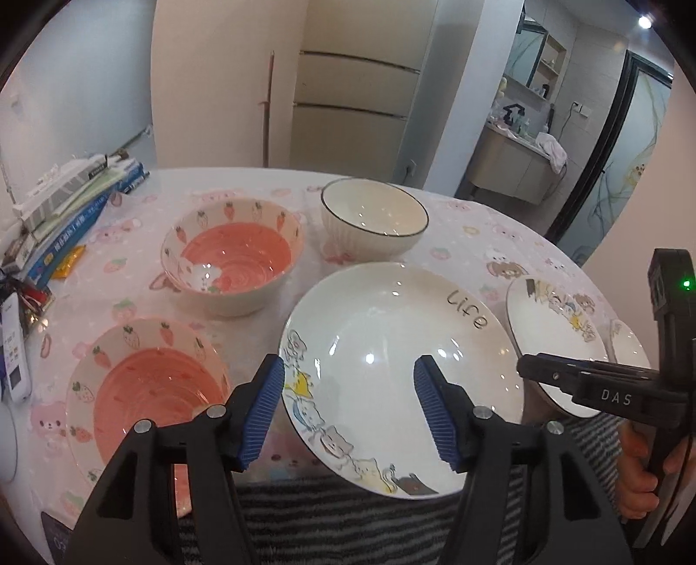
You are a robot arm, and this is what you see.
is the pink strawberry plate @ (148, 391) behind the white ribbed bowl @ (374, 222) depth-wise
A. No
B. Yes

A

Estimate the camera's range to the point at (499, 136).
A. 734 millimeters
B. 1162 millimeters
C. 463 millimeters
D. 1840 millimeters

B

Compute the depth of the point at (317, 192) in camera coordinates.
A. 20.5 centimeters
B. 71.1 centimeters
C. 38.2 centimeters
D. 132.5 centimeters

C

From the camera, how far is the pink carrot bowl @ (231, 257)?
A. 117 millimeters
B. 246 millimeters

B

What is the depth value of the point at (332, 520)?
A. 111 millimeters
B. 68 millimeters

A

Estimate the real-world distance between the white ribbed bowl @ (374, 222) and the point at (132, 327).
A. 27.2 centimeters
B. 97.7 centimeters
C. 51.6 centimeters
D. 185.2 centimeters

A

